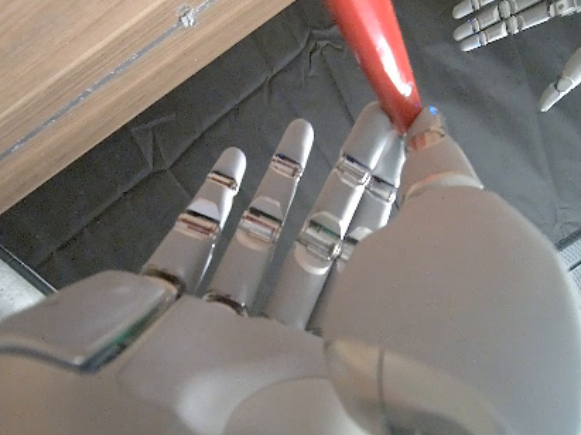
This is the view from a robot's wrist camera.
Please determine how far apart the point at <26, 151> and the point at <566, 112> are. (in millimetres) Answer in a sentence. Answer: The real-world distance between the point at <26, 151> and the point at <566, 112> is approximately 1085mm.
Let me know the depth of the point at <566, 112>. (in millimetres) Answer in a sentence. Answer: From the lens, the point at <566, 112> is about 744mm away.
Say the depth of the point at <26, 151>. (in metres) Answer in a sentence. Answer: Seen from the camera, the point at <26, 151> lies at a depth of 0.459m.
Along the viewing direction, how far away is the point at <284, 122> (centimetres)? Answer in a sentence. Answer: The point at <284, 122> has a depth from the camera of 70.1cm.
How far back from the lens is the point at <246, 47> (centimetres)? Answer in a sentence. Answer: The distance from the camera to the point at <246, 47> is 65.9cm.
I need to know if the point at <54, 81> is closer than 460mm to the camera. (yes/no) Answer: Yes
